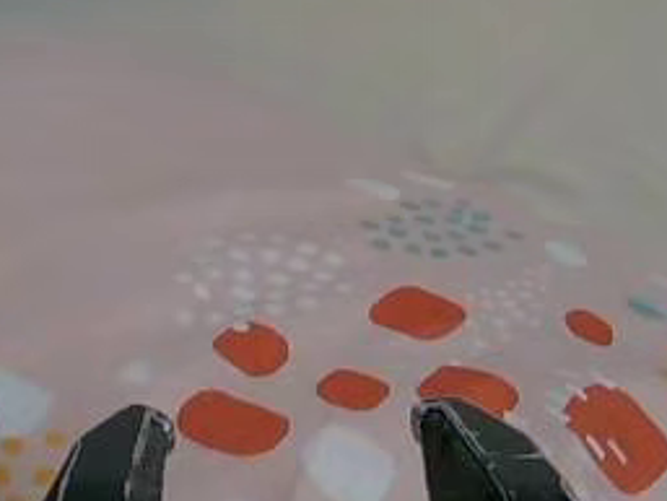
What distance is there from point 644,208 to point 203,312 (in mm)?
422

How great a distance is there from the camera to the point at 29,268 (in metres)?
0.38

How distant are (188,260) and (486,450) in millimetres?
296

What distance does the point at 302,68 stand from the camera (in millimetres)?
783

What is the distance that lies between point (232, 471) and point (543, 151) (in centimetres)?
48.0

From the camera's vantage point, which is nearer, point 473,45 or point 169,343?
point 169,343

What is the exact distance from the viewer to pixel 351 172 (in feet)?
1.50

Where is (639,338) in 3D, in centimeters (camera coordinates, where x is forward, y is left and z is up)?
(37.7, -10.4, -3.1)

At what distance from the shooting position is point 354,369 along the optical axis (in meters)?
0.34

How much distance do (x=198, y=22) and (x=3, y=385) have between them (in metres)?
0.52

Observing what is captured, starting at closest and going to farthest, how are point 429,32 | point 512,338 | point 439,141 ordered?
1. point 512,338
2. point 439,141
3. point 429,32

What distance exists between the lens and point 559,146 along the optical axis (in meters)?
0.75

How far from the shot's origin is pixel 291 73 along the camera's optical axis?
77.9cm

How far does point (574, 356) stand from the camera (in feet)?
1.17

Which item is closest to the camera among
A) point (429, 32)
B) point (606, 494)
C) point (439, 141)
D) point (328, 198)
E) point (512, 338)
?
point (606, 494)

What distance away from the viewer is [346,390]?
336 mm

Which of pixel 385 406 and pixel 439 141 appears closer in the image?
pixel 385 406

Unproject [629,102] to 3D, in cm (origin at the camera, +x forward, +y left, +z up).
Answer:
(80.5, -21.5, 10.8)

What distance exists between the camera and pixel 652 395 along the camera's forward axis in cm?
34.9

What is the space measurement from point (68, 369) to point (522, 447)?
0.885 feet

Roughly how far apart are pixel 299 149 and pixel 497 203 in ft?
0.29

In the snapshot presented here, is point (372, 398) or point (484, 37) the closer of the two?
point (372, 398)

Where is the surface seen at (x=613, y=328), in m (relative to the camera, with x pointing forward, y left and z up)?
(0.378, -0.096, -0.027)
